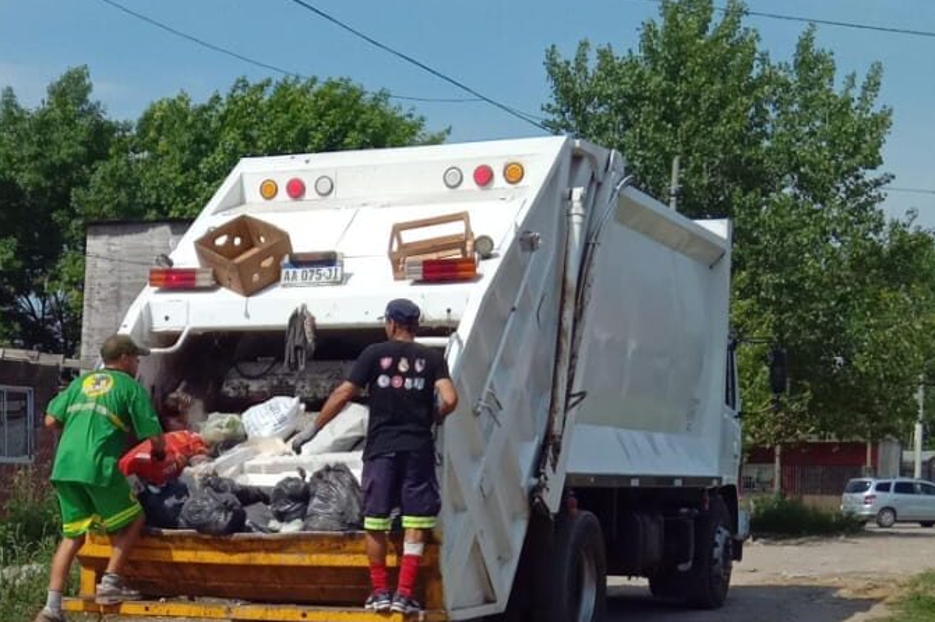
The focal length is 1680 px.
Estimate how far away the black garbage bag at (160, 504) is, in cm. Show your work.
Endpoints: (138, 494), (188, 494)
Real span ≈ 27.1 cm
Span in pixels = 188 - 138 = 50 px
Depth = focal length * real span / span in pixels = 1680 * 27.1 / 50 = 910.6 cm
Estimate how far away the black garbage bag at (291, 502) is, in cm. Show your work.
Endpoints: (289, 477), (288, 522)
Real span ≈ 23.8 cm
Span in pixels = sqrt((289 - 288)^2 + (522 - 477)^2) = 45 px
Depth = focal length * real span / span in pixels = 1680 * 23.8 / 45 = 888.5 cm
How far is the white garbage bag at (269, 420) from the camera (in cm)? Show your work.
Endpoints: (241, 417), (304, 417)
Real span ≈ 36.0 cm
Span in pixels = 304 - 241 = 63 px
Depth = focal length * real span / span in pixels = 1680 * 36.0 / 63 = 960.0 cm
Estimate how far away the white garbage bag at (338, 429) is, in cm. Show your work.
Endpoints: (306, 454), (361, 404)
Real span ≈ 41.2 cm
Span in pixels = sqrt((361 - 306)^2 + (454 - 404)^2) = 74 px
Depth = focal length * real span / span in pixels = 1680 * 41.2 / 74 = 935.4 cm
